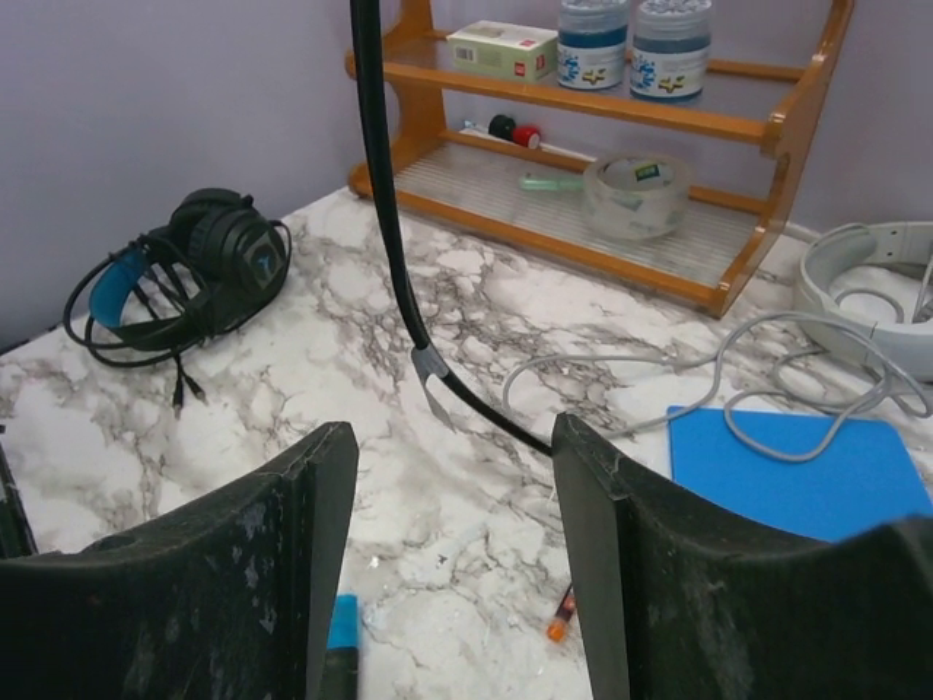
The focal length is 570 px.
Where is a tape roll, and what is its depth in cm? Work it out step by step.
Position in the image: (633, 193)
Endpoints: (583, 197), (687, 197)
Size in pixels = 687 - 583 = 104 px
Actual size ~ 10.5 cm
Depth = focal length * actual size / size in pixels = 570 * 10.5 / 104 = 57.5 cm
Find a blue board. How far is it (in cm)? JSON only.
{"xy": [863, 484], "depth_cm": 38.0}
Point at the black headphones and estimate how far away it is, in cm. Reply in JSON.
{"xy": [235, 254], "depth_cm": 55.2}
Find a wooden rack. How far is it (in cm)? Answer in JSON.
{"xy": [455, 175], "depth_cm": 74.8}
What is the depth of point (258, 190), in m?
0.770
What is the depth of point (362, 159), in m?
0.852
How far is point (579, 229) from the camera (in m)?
0.626
